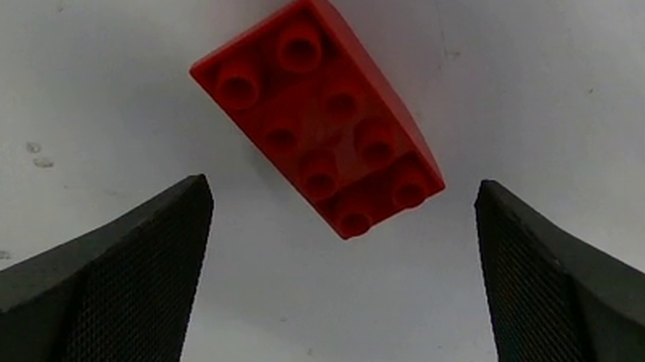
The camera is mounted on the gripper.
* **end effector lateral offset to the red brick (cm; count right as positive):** -0.4
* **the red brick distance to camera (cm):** 14.3
